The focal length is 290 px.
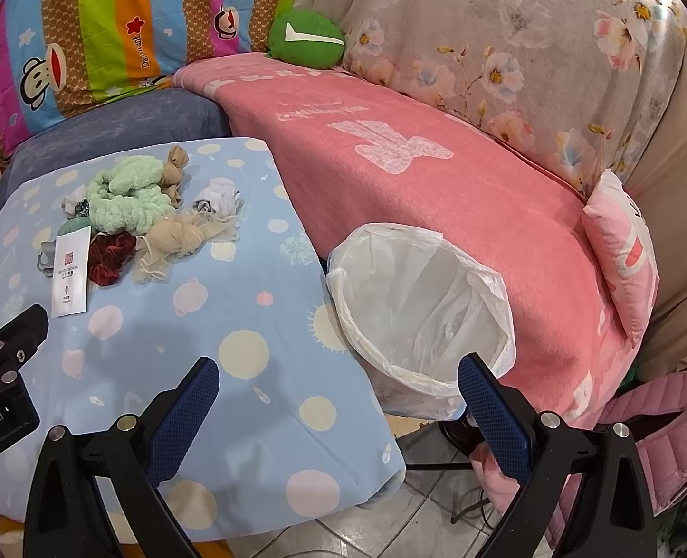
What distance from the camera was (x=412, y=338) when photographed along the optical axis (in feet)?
1.734

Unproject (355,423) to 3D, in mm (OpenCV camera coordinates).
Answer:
(11, 137, 255)

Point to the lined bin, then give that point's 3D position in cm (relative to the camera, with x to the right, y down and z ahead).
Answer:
(414, 310), at (12.5, 5.6, 51.1)

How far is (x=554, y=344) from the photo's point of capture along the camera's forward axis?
0.352 meters

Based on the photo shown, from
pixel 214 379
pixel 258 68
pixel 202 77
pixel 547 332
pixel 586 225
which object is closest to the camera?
pixel 214 379

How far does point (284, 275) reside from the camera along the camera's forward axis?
1.147ft

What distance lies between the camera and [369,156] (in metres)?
0.514

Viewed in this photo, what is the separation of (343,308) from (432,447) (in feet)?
2.911

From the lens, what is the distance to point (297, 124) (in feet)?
1.845

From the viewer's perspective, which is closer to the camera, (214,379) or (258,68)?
(214,379)

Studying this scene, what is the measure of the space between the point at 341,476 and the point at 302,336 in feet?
0.487

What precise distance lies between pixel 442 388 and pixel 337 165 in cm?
41.4

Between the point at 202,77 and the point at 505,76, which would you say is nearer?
the point at 505,76

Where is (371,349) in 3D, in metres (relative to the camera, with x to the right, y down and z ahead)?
(0.028, 0.071, 0.288)

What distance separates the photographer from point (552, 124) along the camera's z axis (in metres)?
0.664

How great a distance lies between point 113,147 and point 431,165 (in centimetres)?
78.1

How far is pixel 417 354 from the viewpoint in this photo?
51.3 cm

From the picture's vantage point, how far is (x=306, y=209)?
0.612m
